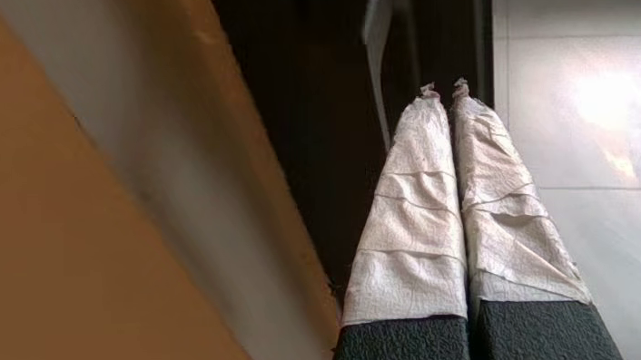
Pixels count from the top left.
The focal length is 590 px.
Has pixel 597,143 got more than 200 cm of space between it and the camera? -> No
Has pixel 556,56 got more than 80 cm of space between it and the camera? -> Yes
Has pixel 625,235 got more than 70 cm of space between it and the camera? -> Yes
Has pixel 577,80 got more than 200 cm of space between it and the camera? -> No
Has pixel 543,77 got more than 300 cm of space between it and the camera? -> No
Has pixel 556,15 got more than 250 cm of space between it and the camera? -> No
